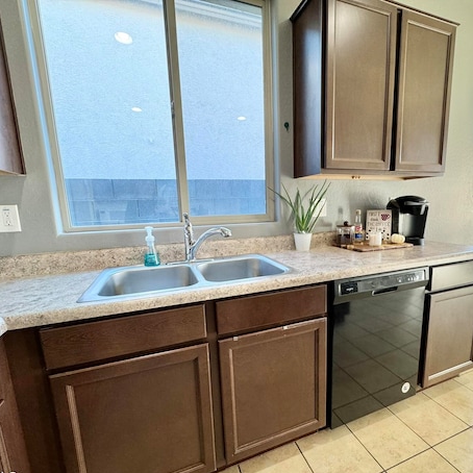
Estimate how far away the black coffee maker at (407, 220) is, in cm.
187.4
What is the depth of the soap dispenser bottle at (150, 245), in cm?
140.1
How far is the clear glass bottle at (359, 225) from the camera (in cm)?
179.3
